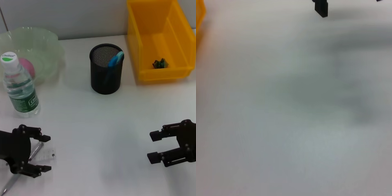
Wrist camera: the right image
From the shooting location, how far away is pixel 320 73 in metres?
0.342

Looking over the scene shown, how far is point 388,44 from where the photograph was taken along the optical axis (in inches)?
14.76

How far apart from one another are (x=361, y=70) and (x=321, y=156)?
0.468ft

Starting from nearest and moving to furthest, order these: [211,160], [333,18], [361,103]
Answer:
1. [211,160]
2. [361,103]
3. [333,18]

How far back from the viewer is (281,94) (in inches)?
12.52

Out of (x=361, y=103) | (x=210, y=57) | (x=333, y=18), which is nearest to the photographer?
(x=361, y=103)

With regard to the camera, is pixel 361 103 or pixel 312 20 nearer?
pixel 361 103

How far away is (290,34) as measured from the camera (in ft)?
1.354

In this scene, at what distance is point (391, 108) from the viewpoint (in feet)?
0.960

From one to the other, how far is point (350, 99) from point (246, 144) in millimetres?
135

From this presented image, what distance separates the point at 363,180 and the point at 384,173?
22mm

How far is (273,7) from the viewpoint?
0.479 meters

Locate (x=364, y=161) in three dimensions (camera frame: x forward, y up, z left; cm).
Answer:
(24.9, -6.2, -6.8)

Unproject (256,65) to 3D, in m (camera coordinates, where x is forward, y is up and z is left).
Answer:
(0.363, 0.048, 0.054)

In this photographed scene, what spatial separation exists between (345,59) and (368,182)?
18.0 cm

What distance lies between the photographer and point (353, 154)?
25.5 centimetres

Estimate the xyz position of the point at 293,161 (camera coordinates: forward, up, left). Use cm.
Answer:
(25.3, -6.4, 0.0)

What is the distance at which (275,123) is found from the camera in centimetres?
28.7

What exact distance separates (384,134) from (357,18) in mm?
233

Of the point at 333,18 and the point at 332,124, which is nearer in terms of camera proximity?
the point at 332,124

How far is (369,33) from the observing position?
0.396 m

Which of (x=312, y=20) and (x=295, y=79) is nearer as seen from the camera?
(x=295, y=79)

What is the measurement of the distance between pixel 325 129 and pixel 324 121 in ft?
0.036
